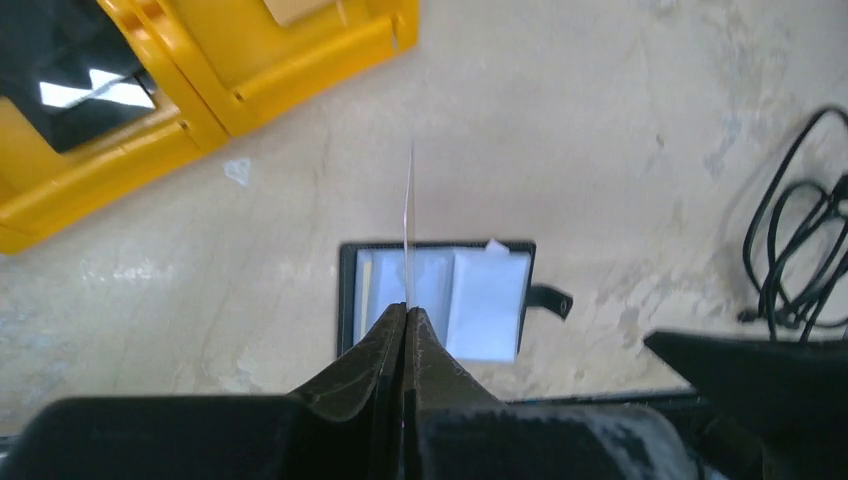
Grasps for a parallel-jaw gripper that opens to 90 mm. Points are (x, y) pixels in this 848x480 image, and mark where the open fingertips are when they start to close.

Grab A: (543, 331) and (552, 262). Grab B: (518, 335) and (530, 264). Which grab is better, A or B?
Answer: A

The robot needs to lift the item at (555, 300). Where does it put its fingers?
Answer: [[521, 299], [573, 294]]

